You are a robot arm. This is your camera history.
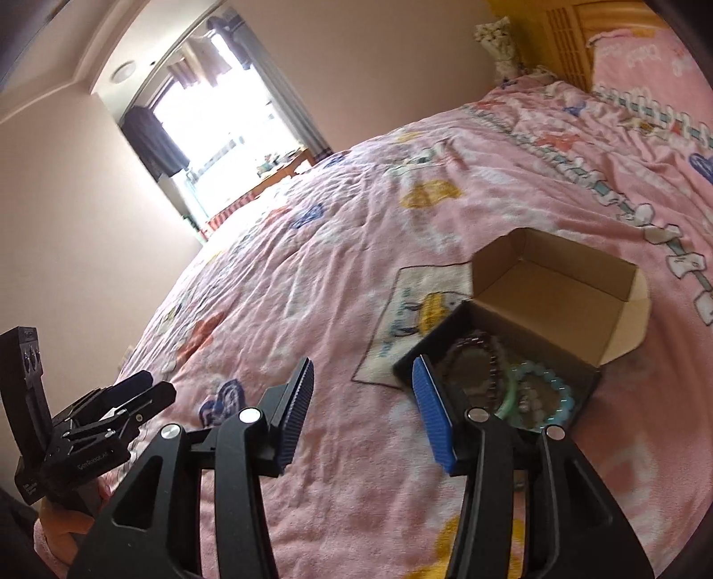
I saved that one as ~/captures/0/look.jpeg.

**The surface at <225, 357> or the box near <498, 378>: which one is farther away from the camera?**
Probably the surface at <225, 357>.

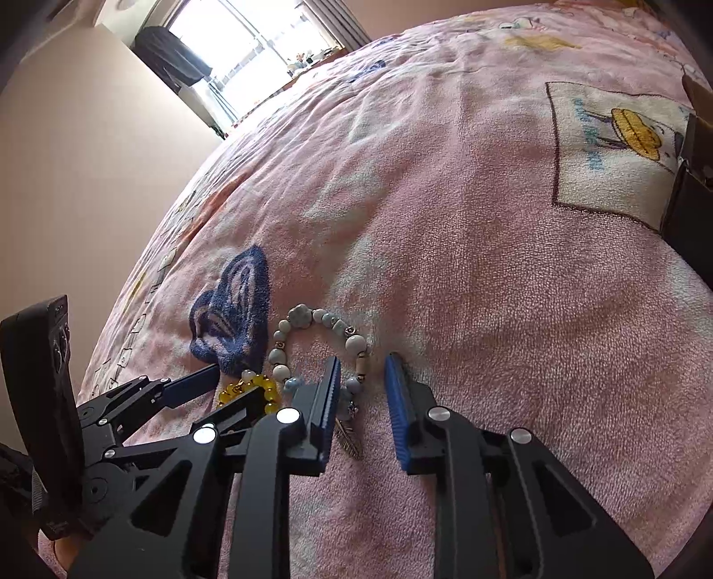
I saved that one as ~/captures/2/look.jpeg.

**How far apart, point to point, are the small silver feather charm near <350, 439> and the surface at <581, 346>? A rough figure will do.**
~10 centimeters

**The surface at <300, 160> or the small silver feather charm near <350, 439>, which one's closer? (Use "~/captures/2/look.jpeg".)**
The small silver feather charm near <350, 439> is nearer the lens.

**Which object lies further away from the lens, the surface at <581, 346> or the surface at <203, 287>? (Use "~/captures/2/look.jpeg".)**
The farther one is the surface at <203, 287>.

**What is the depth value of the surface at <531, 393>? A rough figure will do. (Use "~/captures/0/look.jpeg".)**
That's 18 centimeters.

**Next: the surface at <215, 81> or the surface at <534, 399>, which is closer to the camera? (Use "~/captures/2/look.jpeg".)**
Should be the surface at <534, 399>.

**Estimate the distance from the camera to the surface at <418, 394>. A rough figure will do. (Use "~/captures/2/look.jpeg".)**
I'd estimate 9 centimeters.

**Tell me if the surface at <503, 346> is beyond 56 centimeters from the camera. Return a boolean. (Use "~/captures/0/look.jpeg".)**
False

